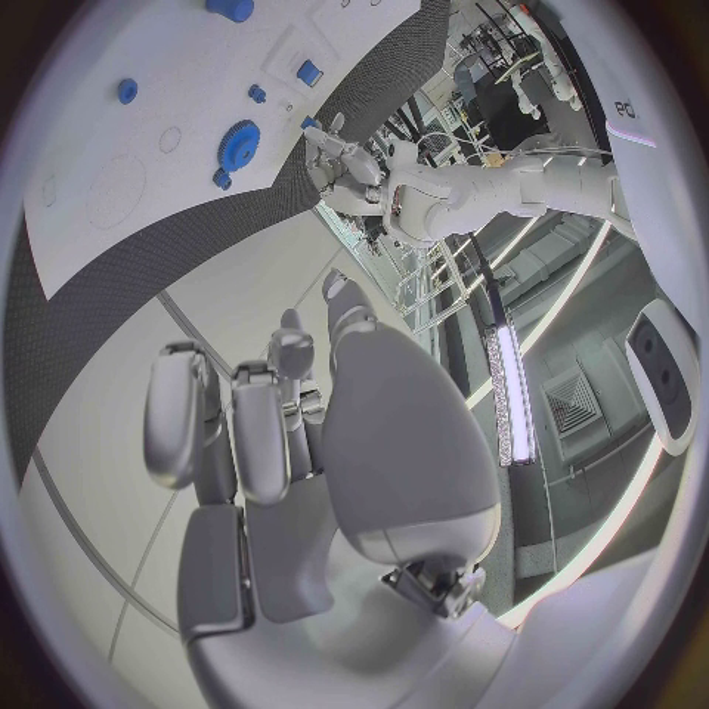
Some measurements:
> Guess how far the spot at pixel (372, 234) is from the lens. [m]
About 1.97 m from the camera.
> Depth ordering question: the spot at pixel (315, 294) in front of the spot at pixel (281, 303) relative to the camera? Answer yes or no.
no
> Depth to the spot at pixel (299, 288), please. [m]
1.18 m from the camera.
